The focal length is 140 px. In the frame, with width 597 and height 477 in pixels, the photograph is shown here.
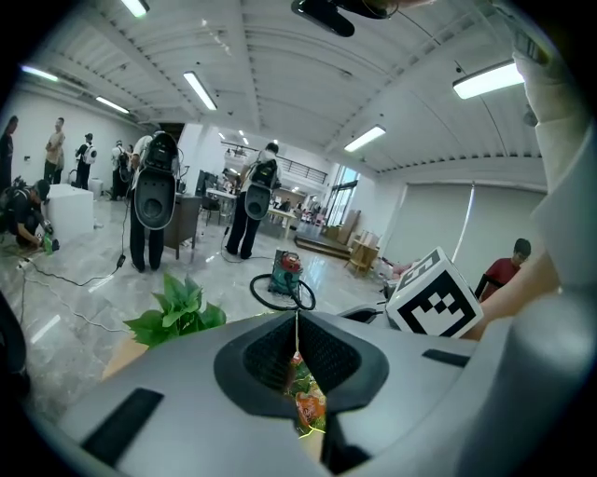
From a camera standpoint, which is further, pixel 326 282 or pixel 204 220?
pixel 204 220

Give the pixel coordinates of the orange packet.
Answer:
[311,410]

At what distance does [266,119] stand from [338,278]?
403.6cm

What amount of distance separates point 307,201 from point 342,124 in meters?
3.45

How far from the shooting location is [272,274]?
5.477ft

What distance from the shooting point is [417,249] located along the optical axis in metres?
2.54

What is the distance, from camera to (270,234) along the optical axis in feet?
13.23

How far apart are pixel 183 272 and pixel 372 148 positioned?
13.828 ft

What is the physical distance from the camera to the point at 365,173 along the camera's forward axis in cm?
382.5

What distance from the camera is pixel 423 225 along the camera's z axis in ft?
8.11

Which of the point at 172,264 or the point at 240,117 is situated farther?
the point at 240,117

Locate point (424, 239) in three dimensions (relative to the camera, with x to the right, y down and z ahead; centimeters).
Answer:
(271.2, -2.9, 240.2)

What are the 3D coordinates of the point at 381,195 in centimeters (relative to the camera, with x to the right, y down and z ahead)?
(246.8, -136.1, 369.4)

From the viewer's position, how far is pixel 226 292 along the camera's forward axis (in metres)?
1.30

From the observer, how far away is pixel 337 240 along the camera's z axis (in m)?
5.03

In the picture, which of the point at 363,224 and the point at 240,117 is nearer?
the point at 240,117

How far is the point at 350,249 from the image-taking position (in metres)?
4.34

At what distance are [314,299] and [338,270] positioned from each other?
147.1 cm
